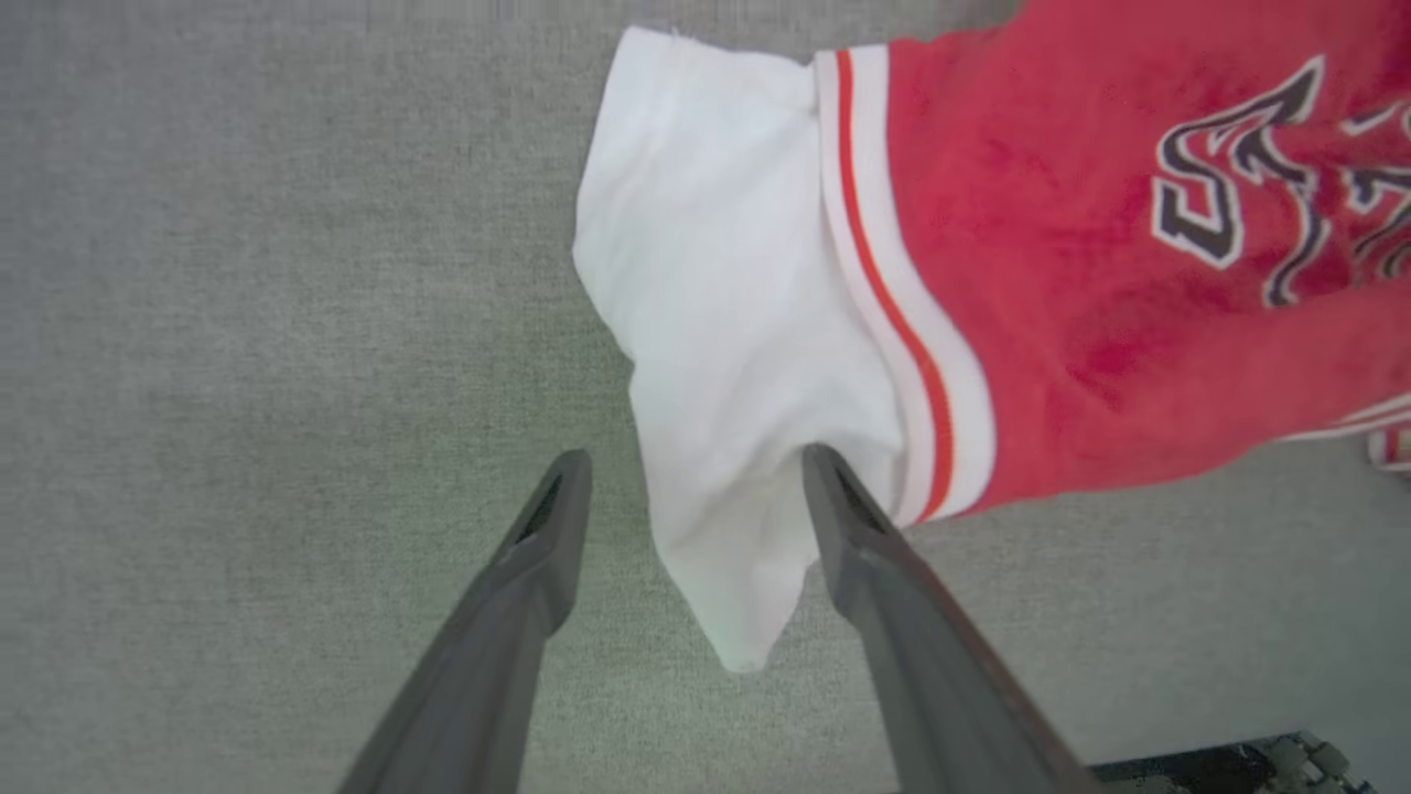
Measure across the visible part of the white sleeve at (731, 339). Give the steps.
Physical span ≈ 5.7 cm
Edge pixels: (633, 364), (855, 309)
Span in the image = √((855 - 633)² + (364 - 309)²) = 229 px
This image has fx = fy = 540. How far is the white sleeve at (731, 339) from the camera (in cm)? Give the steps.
Distance from the camera = focal length × physical span / span in the image = 540 × 5.7 / 229 = 13.4 cm
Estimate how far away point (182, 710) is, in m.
0.15
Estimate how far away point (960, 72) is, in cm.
13.1
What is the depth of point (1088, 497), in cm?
15.4
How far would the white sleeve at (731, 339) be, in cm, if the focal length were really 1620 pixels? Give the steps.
Distance from the camera = focal length × physical span / span in the image = 1620 × 5.7 / 229 = 40.3 cm
